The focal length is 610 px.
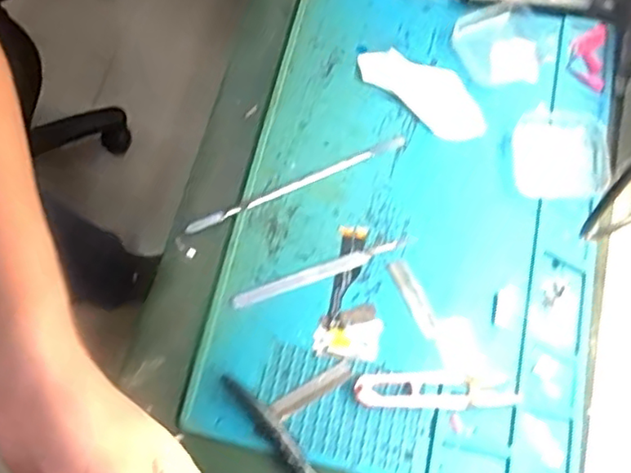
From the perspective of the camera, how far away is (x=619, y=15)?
1.646 ft

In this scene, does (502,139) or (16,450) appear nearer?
(16,450)

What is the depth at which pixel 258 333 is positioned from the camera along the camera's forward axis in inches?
15.81

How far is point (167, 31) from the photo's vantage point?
145.8 cm

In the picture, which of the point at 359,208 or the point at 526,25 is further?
the point at 526,25

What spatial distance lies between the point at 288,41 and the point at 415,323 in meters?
0.24

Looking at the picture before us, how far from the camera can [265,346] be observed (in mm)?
399

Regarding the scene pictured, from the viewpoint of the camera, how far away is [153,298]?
41.3 cm

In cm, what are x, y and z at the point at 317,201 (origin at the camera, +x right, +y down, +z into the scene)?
(0.1, -2.5, 44.1)

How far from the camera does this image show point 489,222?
1.440ft

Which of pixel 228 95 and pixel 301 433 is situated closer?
pixel 301 433

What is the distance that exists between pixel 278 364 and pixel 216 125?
187 millimetres

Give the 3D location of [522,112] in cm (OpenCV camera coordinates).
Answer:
(15.0, -8.9, 46.1)

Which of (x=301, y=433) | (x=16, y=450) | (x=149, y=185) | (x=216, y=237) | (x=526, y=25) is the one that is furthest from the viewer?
(x=149, y=185)

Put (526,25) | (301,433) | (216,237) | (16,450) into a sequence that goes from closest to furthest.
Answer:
(16,450), (301,433), (216,237), (526,25)

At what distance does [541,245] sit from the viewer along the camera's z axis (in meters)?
0.43

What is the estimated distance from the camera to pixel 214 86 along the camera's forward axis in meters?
1.43

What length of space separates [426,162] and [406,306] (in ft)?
0.37

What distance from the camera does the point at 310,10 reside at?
0.51 m

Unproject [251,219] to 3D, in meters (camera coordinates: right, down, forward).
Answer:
(-0.046, -0.012, 0.433)

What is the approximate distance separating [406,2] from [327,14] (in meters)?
0.07

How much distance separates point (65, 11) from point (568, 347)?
1.40 metres

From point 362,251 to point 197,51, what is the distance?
1.16 meters
